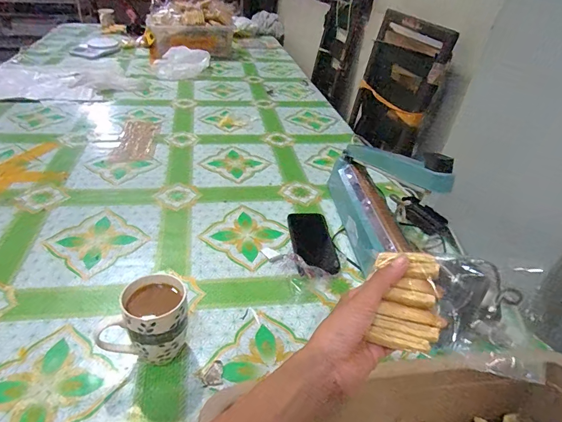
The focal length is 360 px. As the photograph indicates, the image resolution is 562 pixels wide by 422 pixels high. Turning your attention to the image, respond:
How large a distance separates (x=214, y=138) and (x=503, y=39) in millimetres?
725

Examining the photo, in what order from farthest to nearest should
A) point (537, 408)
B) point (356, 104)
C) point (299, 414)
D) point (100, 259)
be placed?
1. point (356, 104)
2. point (100, 259)
3. point (537, 408)
4. point (299, 414)

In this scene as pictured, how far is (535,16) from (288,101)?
886mm

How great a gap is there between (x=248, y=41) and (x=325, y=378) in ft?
7.057

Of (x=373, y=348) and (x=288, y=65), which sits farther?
(x=288, y=65)

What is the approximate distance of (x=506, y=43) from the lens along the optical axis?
2.085ft

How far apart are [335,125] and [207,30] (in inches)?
33.46

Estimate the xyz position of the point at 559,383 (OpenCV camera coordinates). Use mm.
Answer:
(310, 192, 420)

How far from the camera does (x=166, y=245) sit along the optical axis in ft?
2.223

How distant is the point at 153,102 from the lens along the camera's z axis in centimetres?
124.7

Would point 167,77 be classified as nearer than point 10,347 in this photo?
No

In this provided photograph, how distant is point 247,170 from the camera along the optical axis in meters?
0.936

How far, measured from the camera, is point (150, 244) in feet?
2.235

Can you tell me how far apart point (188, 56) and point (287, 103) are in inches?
21.08

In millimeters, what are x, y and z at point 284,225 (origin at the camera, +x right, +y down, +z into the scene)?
(7, 32, 761)

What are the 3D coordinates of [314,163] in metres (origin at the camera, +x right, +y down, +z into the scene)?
(0.092, -0.132, 1.002)

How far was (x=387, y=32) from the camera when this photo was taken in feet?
3.555

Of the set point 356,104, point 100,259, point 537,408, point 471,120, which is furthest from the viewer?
point 356,104

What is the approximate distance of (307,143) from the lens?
109.7 cm

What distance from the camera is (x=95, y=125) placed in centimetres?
110.1

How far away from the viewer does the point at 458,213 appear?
0.748 meters

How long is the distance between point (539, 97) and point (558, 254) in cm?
25.1

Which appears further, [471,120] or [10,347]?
[471,120]
